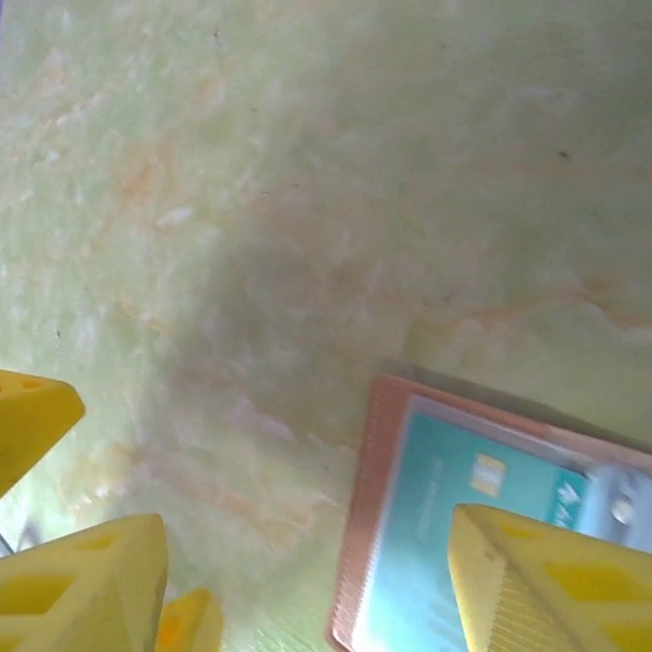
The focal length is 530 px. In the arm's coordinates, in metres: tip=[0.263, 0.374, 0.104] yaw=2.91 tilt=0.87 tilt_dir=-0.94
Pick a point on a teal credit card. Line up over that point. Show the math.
Teal credit card: pixel (448, 465)
Spot straight below the gripper: (497, 466)
Error right in the picture ≈ -0.015 m
Error up in the picture ≈ -0.001 m
Picture right, in the arm's axes = (cos(yaw), sin(yaw)) = (cos(2.91), sin(2.91)) = (-0.973, 0.230)
Picture up, in the arm's axes = (-sin(yaw), cos(yaw)) = (-0.230, -0.973)
Move = error right × picture right + error up × picture up = -0.015 × (-0.973, 0.230) + (-0.001) × (-0.230, -0.973) = (0.015, -0.002) m
Target = tip + move = (0.263, 0.374) + (0.015, -0.002) = (0.278, 0.372) m
Distance to move = √(0.015² + (-0.002)²) = 0.015 m
Already lined up (within 0.02 m)? 0.015 < 0.02, so yes
